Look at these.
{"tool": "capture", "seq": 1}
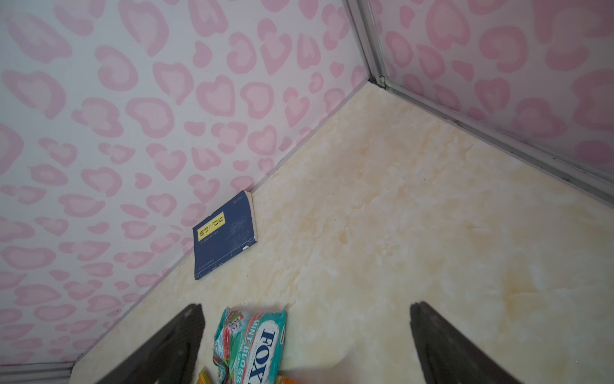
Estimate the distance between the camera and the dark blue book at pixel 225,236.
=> Depth: 49.8 centimetres.
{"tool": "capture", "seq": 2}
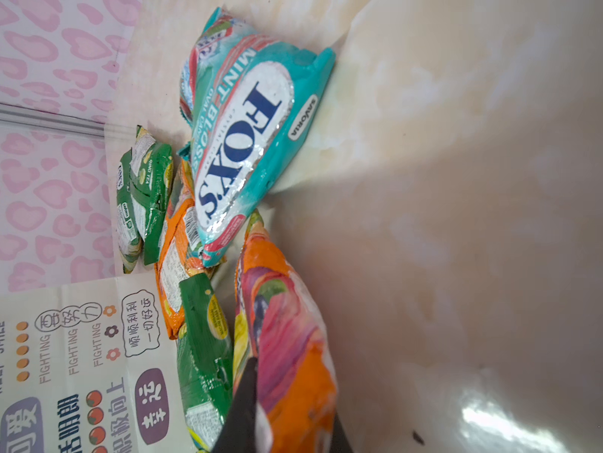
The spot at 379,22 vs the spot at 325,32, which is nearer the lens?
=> Closer: the spot at 379,22
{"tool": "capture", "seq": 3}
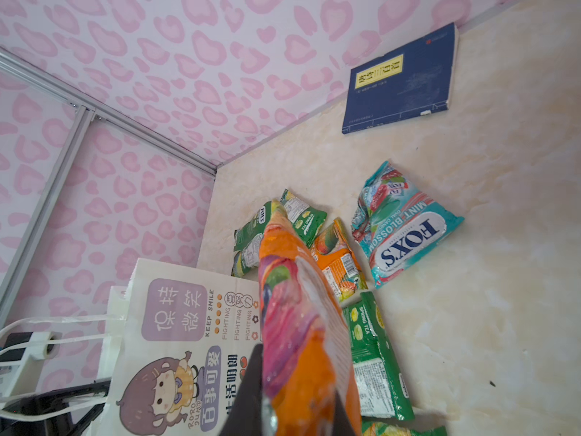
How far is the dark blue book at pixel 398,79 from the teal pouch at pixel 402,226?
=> I'd say 26.4 centimetres.
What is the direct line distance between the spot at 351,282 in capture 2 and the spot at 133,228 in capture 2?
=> Just about 33.0 centimetres.
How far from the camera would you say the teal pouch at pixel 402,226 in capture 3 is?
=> The depth is 32.8 centimetres.
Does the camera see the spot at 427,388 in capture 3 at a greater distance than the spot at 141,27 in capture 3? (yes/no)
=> no
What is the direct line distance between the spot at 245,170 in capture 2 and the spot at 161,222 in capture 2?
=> Approximately 19.5 centimetres.
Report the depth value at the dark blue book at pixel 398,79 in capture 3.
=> Roughly 43.4 centimetres.
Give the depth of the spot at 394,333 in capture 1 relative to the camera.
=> It's 26.6 centimetres away.
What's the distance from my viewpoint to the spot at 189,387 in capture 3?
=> 30.7 centimetres.
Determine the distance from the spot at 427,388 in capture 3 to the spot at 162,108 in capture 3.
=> My estimate is 81.9 centimetres.
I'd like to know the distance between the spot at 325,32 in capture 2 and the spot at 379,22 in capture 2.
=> Approximately 3.3 centimetres.
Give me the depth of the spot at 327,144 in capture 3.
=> Depth: 52.9 centimetres.
